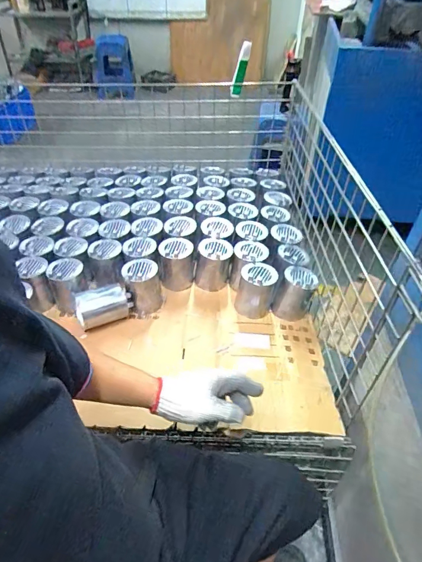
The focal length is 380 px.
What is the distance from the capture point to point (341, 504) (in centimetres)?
99.4

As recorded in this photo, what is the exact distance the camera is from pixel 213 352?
34.17 inches

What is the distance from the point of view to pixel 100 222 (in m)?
1.078

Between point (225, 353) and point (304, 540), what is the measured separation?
0.620 metres

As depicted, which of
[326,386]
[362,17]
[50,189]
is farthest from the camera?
[362,17]

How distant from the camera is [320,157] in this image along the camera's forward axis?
36.67 inches

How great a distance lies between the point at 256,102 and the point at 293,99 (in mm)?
116

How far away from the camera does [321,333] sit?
0.965 meters

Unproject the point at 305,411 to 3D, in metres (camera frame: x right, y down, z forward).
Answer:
(0.197, 0.274, 0.786)

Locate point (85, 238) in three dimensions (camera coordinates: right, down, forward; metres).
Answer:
(-0.334, -0.111, 1.016)

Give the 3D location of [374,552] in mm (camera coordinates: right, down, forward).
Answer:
(414, 688, 931)

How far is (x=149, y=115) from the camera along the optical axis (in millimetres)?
1343

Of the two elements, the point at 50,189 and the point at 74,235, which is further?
the point at 50,189

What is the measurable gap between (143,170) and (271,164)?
47.1 centimetres

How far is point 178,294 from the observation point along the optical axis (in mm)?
1027

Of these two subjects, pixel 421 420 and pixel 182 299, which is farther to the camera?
pixel 182 299

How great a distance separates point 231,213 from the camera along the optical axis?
1.112m

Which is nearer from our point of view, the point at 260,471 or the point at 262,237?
the point at 260,471

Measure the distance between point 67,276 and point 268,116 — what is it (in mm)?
858

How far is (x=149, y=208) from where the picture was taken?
1146mm

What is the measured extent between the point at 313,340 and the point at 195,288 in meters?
0.331

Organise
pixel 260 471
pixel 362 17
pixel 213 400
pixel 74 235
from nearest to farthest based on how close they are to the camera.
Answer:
1. pixel 213 400
2. pixel 260 471
3. pixel 74 235
4. pixel 362 17

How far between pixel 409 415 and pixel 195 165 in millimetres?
1060
